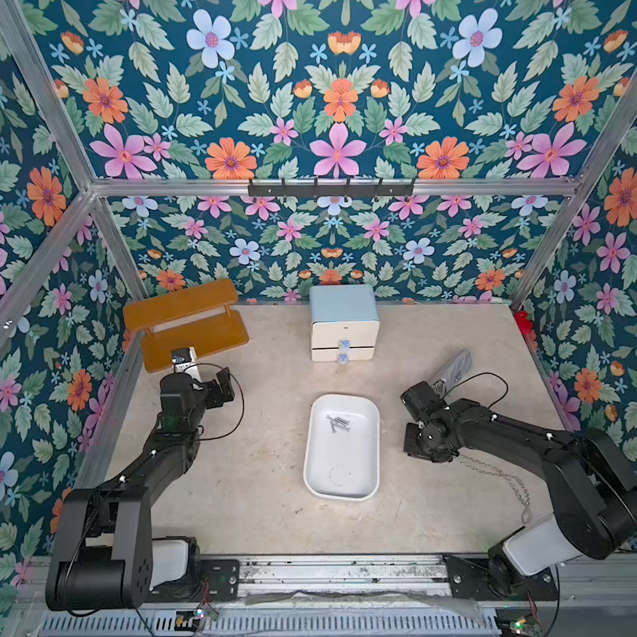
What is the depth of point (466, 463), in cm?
89.9
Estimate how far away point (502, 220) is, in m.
1.036
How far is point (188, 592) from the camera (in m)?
0.698
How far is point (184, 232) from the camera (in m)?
1.067
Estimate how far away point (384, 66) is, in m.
0.761
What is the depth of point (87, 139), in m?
0.876
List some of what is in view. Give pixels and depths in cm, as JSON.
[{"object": "red strawberry toy", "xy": [525, 325], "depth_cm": 118.2}, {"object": "black hook rail", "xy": [283, 189], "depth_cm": 93.3}, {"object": "orange wooden shelf", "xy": [228, 330], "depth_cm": 116.1}]
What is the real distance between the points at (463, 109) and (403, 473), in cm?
81.0
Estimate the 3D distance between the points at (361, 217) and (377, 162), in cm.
15.2
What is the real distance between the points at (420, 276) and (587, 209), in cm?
43.7
